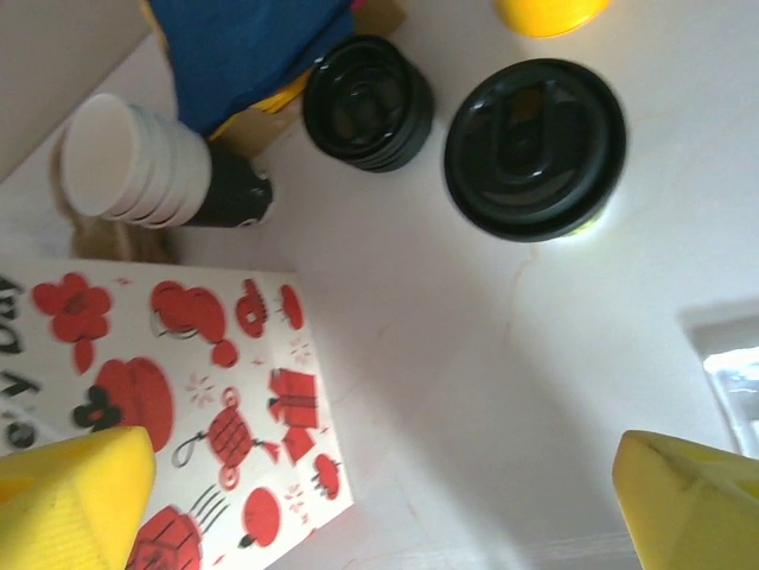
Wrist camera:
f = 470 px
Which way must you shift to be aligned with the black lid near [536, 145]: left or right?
right
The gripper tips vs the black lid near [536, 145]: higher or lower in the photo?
lower
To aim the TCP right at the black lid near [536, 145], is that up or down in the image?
up
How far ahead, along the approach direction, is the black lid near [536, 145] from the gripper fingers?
15.5 cm
